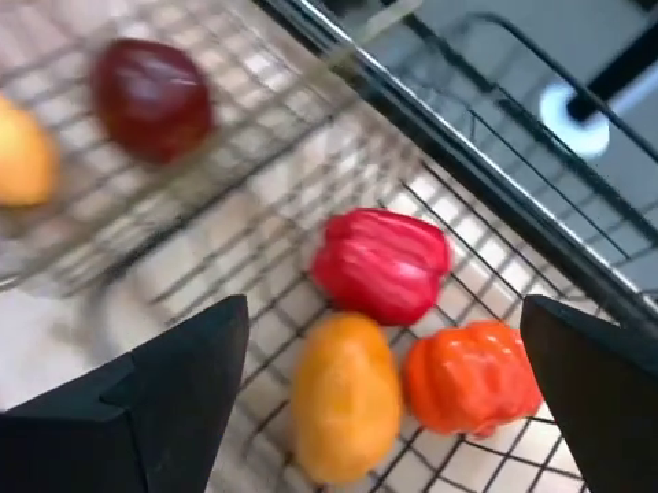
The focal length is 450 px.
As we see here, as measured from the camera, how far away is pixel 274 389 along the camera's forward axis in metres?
0.281

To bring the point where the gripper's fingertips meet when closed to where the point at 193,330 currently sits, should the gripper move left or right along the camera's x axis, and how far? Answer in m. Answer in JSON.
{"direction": "left", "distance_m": 0.042}

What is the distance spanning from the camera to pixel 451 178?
367 mm

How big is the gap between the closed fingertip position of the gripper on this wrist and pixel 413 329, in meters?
0.213

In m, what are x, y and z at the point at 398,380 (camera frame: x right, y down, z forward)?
(0.038, 0.072, 0.241)

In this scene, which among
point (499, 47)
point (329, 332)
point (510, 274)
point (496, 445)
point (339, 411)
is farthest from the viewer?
point (499, 47)

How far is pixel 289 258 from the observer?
31.5 centimetres

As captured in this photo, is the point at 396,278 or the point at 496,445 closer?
the point at 396,278

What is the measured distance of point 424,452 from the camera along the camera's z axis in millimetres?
283

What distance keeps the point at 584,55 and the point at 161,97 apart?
1.997m

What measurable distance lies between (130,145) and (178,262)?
0.255 feet

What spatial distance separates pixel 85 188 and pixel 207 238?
0.087 m

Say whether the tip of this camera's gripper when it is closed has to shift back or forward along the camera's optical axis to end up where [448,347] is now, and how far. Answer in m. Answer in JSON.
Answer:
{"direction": "forward", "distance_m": 0.133}

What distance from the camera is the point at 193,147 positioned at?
0.955ft

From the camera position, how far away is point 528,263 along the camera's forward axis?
1.150 feet

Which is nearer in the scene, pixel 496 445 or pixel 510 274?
pixel 496 445

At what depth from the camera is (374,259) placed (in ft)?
0.845

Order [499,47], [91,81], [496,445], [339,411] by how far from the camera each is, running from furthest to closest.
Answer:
[499,47] → [496,445] → [91,81] → [339,411]

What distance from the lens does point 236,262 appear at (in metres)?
0.307

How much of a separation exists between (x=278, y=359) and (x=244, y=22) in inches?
11.07

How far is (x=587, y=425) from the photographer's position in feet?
0.264

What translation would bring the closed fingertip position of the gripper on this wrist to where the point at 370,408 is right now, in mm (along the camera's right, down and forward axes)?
(4, 64, 117)

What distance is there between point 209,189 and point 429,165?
176mm

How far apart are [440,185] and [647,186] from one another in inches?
64.56

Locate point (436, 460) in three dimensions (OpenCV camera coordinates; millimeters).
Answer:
(69, 138, 283)

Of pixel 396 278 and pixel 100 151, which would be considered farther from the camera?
pixel 100 151

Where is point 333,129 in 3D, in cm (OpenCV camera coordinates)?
(0.4, -9.5, 36.2)
